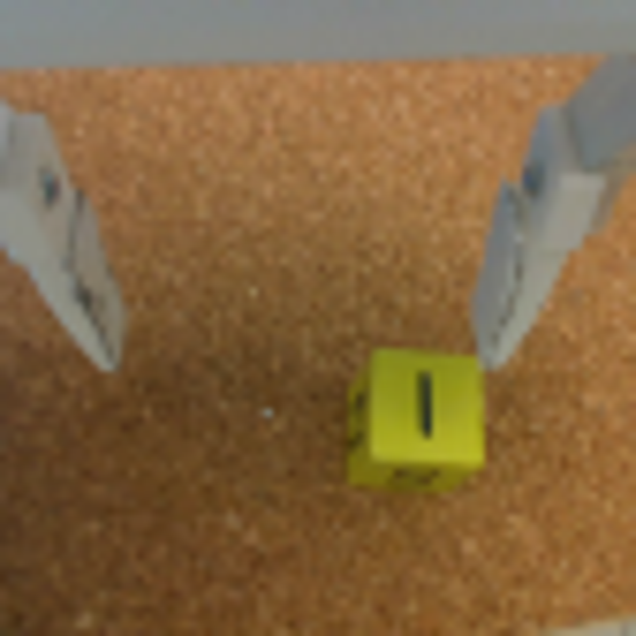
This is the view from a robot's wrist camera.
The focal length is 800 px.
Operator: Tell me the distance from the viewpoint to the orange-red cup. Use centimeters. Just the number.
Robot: Orange-red cup not visible.
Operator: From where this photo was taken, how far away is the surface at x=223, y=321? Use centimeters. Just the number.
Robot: 27.4
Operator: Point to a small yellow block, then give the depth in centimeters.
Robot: x=420, y=412, 23.6 centimetres
